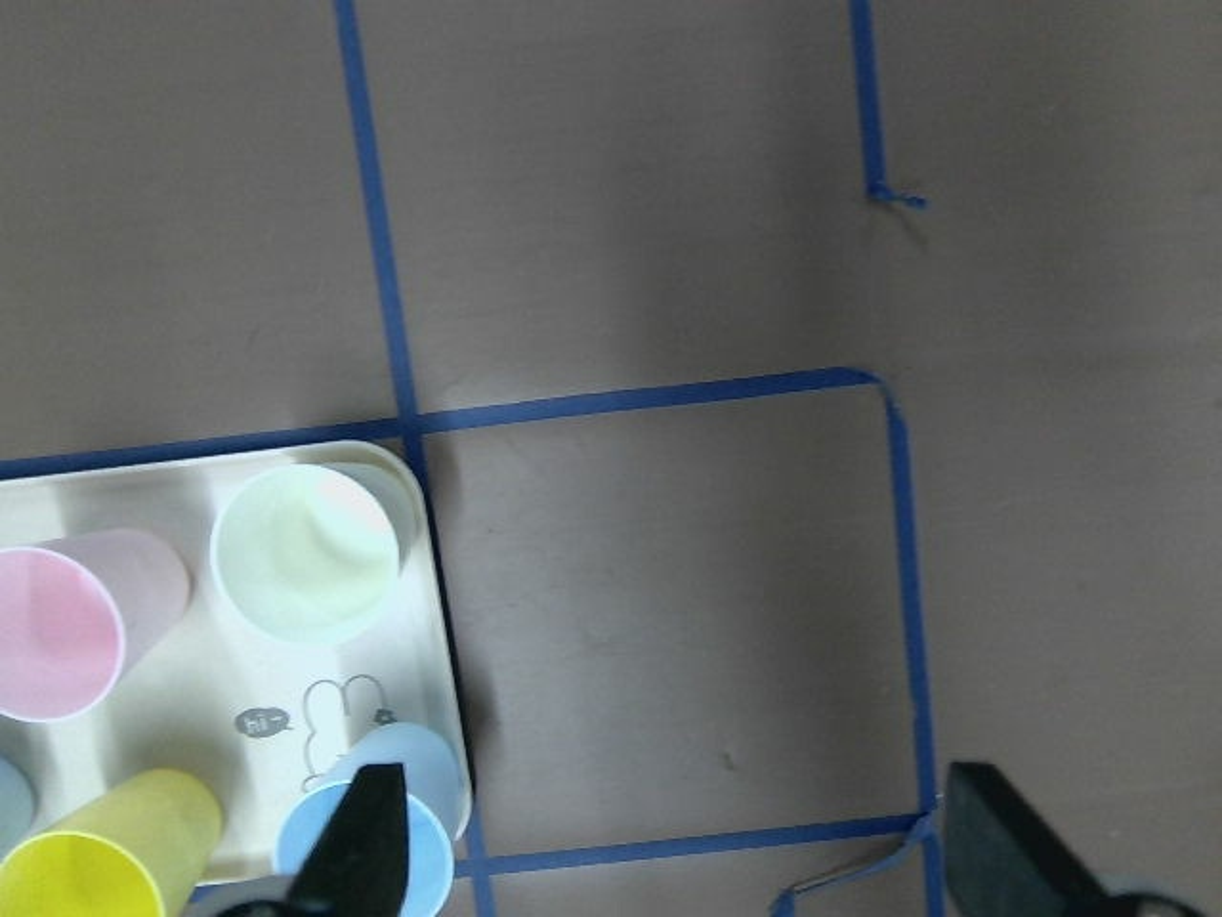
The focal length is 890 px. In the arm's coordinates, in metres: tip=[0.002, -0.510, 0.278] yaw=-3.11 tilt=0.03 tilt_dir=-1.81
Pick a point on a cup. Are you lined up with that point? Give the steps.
Cup: at (58, 640)
Where the gripper would land: (641, 525)
Error right in the picture ≈ -0.277 m
Error up in the picture ≈ -0.044 m
Picture right, in the arm's axes = (cos(yaw), sin(yaw)) = (cos(-3.11), sin(-3.11)) = (-1.000, -0.032)
Picture up, in the arm's axes = (-sin(yaw), cos(yaw)) = (0.032, -1.000)
Move = error right × picture right + error up × picture up = -0.277 × (-1.000, -0.032) + (-0.044) × (0.032, -1.000) = (0.276, 0.053) m
Goal = tip + move = (0.002, -0.510) + (0.276, 0.053) = (0.278, -0.457) m
Length of the move = √(0.276² + 0.053²) = 0.281 m
Lined up (within 0.02 m)? 0.281 ≥ 0.02, so no
